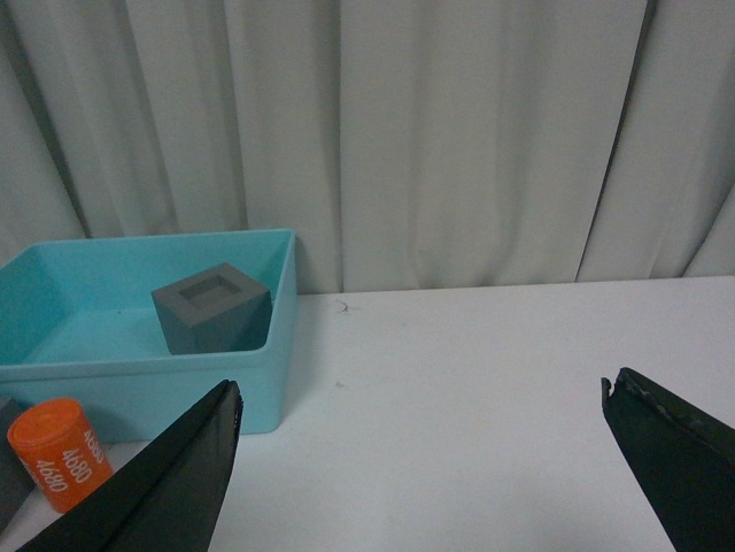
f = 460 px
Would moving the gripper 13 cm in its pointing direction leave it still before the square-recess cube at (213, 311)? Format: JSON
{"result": true}
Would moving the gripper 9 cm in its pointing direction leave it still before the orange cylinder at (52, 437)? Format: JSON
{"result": true}
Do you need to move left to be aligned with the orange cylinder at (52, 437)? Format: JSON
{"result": true}
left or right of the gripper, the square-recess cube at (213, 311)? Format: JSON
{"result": "left"}
